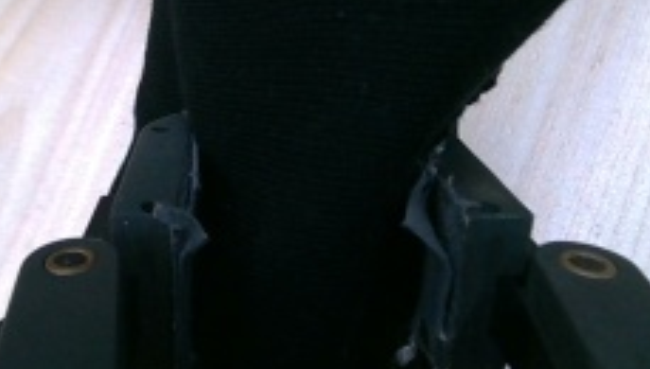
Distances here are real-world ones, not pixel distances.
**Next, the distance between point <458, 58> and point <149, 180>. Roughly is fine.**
4cm

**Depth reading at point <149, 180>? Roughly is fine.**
8cm

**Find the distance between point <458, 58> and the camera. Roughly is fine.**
7cm

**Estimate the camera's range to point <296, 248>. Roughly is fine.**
9cm

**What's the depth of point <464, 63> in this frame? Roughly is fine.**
7cm

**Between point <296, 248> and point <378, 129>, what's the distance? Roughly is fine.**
2cm

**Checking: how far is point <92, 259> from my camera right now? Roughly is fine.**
7cm

